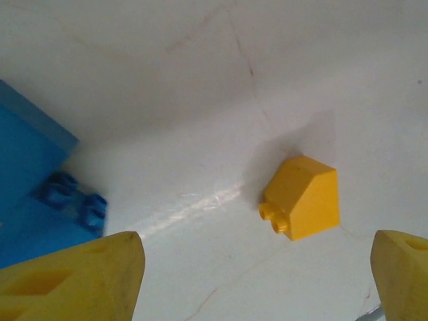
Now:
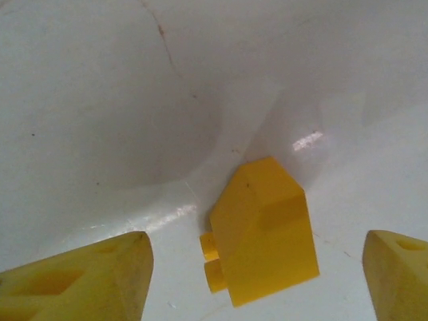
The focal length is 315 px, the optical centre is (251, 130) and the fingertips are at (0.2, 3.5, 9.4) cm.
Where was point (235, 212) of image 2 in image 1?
[290, 185]
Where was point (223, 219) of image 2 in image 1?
[279, 191]
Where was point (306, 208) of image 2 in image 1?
[336, 180]
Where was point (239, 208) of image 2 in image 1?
[293, 182]
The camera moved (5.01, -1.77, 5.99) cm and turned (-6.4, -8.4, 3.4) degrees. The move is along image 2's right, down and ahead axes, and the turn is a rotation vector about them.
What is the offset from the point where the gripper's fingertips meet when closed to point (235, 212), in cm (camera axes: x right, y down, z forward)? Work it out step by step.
In image 1: (290, 185)
Lens distortion: small
Corrected for the turn = (290, 185) rotated by (6.4, 8.4, -3.4) degrees = (340, 147)
Shift in x = 340 - 235 = 105 px
Pixels from centre = 340 - 251 = 89 px
Depth = (focal length * move right - pixels from centre * move ahead) / shift = (315 * 5.01 - 89 * 5.99) / 105 = (1578.15 - 533.11) / 105 = 1045.04 / 105 = 10.0 cm
Right of the camera = (x - centre x) * depth / focal length = (235 - 251) * 10.0 / 315 = -0.5 cm
Down from the camera = (y - centre y) * depth / focal length = (212 - 130) * 10.0 / 315 = 2.6 cm
Offset = (right, down, depth) - fingertips = (-0.5, 2.6, 10.0) - (0.2, 3.5, 9.4) = (-0.7, -0.9, 0.6) cm
If I closed now, would that point be between the fingertips? maybe
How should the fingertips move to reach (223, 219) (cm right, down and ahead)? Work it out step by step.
In image 1: (279, 191)
Lens distortion: small
Corrected for the turn = (279, 191) rotated by (6.4, 8.4, -3.4) degrees = (328, 153)
Shift in x = 328 - 223 = 105 px
Pixels from centre = 328 - 251 = 77 px
Depth = (focal length * move right - pixels from centre * move ahead) / shift = (315 * 5.01 - 77 * 5.99) / 105 = (1578.15 - 461.23) / 105 = 1116.92 / 105 = 10.6 cm
Right of the camera = (x - centre x) * depth / focal length = (223 - 251) * 10.6 / 315 = -0.9 cm
Down from the camera = (y - centre y) * depth / focal length = (219 - 130) * 10.6 / 315 = 3.0 cm
Offset = (right, down, depth) - fingertips = (-0.9, 3.0, 10.6) - (0.2, 3.5, 9.4) = (-1.1, -0.5, 1.2) cm
If I closed now, would that point be between the fingertips? maybe
